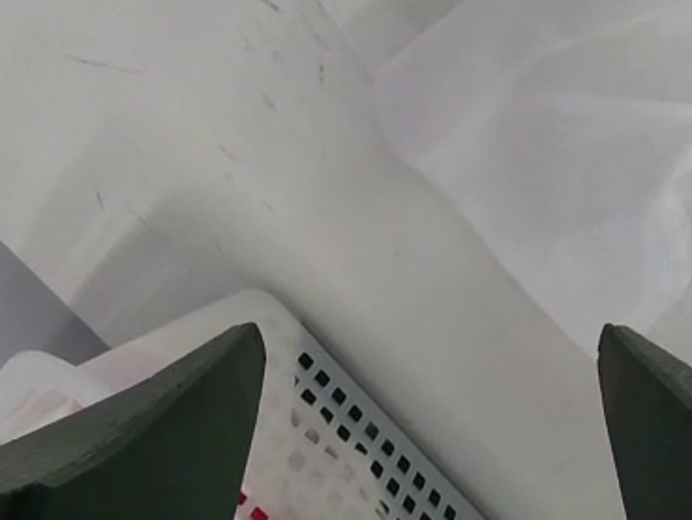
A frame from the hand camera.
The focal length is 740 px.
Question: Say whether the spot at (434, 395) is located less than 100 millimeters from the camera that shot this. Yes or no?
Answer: No

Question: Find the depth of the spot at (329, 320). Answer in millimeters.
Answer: 329

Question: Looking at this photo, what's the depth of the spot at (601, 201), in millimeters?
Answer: 222

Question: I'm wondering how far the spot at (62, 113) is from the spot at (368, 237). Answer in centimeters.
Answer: 16.1

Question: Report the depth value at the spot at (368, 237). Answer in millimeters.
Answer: 289

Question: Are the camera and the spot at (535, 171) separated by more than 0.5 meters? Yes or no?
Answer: No

